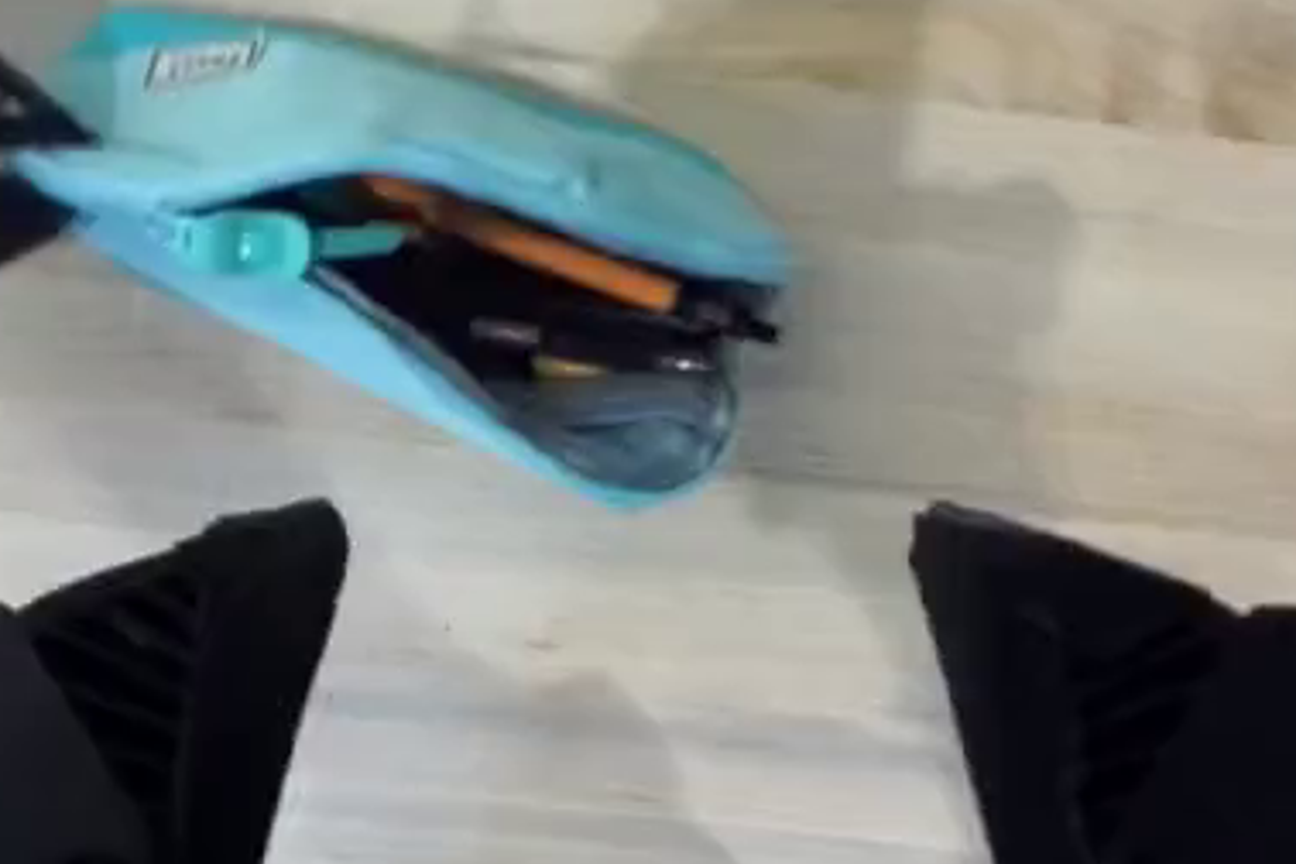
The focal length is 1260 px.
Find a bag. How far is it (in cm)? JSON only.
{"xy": [313, 173], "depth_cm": 31.3}
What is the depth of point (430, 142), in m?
0.32
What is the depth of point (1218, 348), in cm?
42.8
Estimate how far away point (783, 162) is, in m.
0.41
